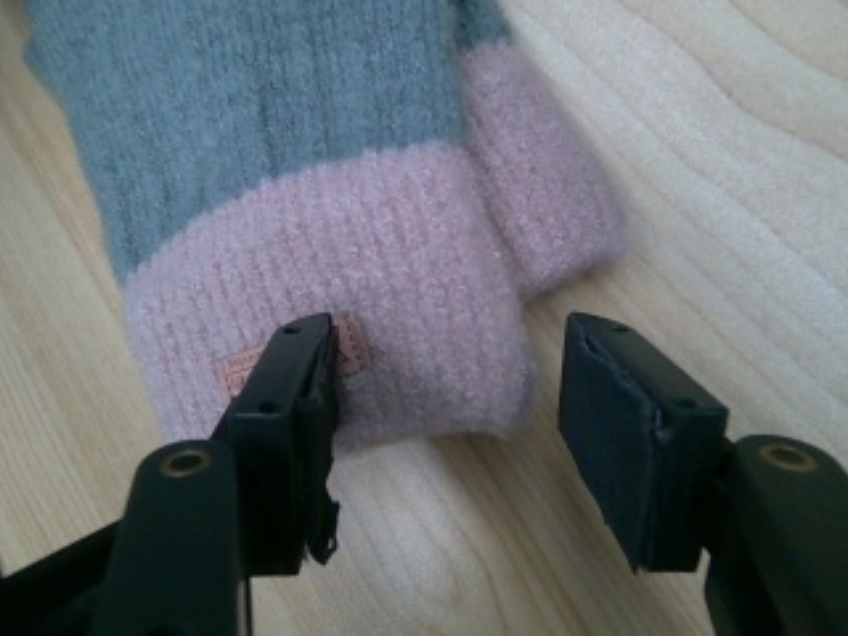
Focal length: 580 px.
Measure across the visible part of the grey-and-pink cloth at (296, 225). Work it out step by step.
Actual span ≈ 11.7 cm
Endpoints: (104, 225), (618, 225)
Span in pixels = 618 − 104 = 514 px
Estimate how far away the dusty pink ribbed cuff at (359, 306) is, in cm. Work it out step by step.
Actual span ≈ 7.7 cm
Endpoints: (134, 344), (510, 281)
Span in pixels = √((510 − 134)² + (344 − 281)²) = 381 px
Distance = focal length × actual span ÷ span in pixels = 580 × 7.7 ÷ 381 = 11.7 cm
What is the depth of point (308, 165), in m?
0.118
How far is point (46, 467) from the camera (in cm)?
15.4
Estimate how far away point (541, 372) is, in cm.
12.4
